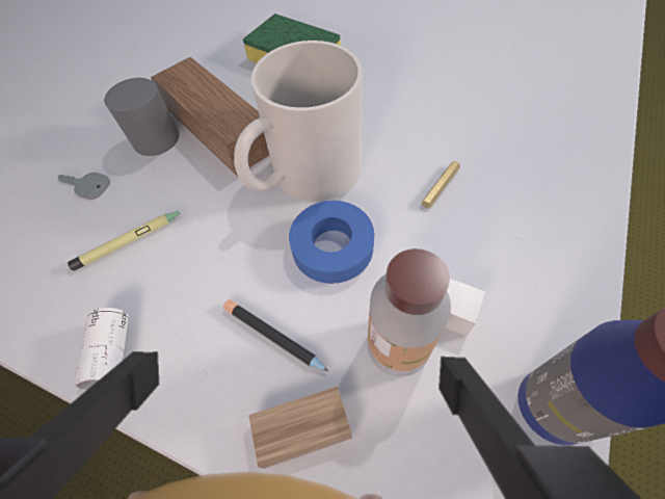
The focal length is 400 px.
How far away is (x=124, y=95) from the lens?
0.357 metres

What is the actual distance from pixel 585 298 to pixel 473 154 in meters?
0.156

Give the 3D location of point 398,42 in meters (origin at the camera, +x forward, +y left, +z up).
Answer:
(0.467, -0.077, 0.242)

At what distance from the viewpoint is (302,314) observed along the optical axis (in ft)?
0.971

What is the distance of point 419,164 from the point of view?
0.366 m

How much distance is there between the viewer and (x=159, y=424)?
0.261m

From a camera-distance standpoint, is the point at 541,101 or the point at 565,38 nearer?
the point at 541,101

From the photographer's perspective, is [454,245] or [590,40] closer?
[454,245]

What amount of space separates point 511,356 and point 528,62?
0.332 meters

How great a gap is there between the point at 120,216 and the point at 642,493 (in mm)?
998

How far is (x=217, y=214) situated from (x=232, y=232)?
0.024m

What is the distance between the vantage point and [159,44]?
491mm

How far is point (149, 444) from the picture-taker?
256 mm

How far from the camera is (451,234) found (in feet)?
1.068

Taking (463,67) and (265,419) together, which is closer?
(265,419)

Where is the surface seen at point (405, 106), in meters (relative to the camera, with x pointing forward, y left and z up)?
(0.408, -0.075, 0.146)

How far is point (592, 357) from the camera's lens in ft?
0.587
